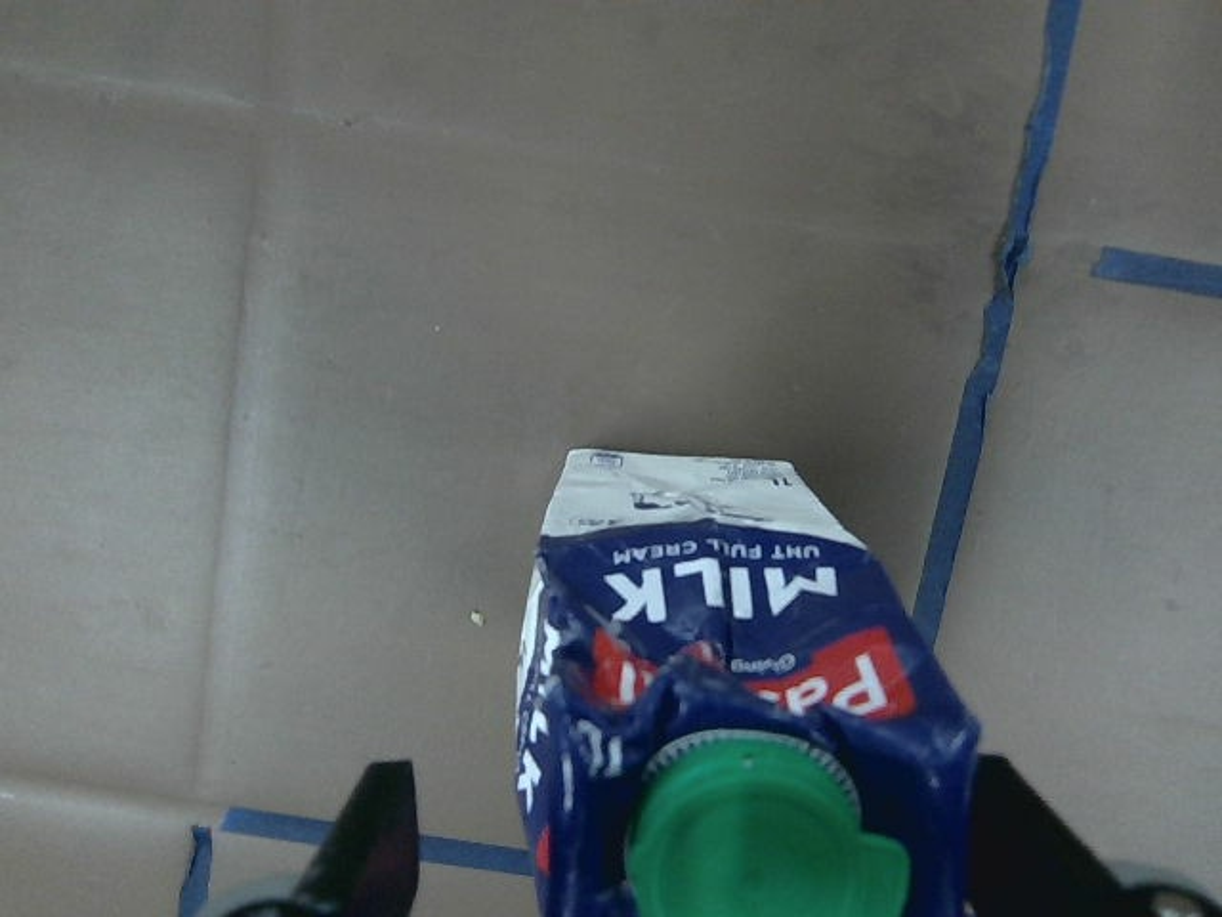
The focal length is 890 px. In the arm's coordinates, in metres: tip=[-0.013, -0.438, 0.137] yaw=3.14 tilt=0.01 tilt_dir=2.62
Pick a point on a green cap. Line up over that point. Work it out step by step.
Green cap: pixel (749, 820)
Spot straight below the gripper: (651, 588)
Error right in the picture ≈ 0.006 m
Error up in the picture ≈ 0.018 m (measured parallel to the ground, though from here the point appears below the landing spot)
Picture right, in the arm's axes = (cos(yaw), sin(yaw)) = (cos(3.14), sin(3.14)) = (-1.000, 0.002)
Picture up, in the arm's axes = (-sin(yaw), cos(yaw)) = (-0.002, -1.000)
Move = error right × picture right + error up × picture up = 0.006 × (-1.000, 0.002) + 0.018 × (-0.002, -1.000) = (-0.006, -0.018) m
New position = tip + move = (-0.013, -0.438) + (-0.006, -0.018) = (-0.019, -0.456) m
Distance to move = √((-0.006)² + (-0.018)²) = 0.019 m
Already lined up (within 0.02 m)? 0.019 < 0.02, so yes
